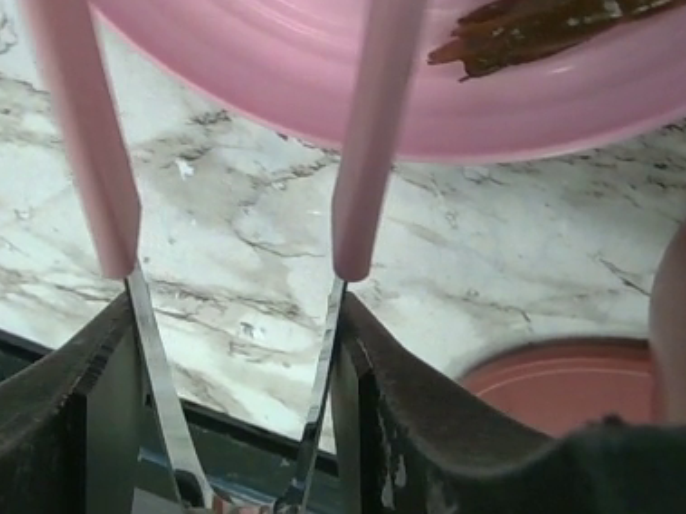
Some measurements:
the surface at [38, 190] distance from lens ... 28 centimeters.
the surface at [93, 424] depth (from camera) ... 9 centimeters.
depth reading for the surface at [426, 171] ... 22 centimeters.
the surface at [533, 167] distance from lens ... 21 centimeters.
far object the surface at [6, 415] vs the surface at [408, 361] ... The surface at [408, 361].
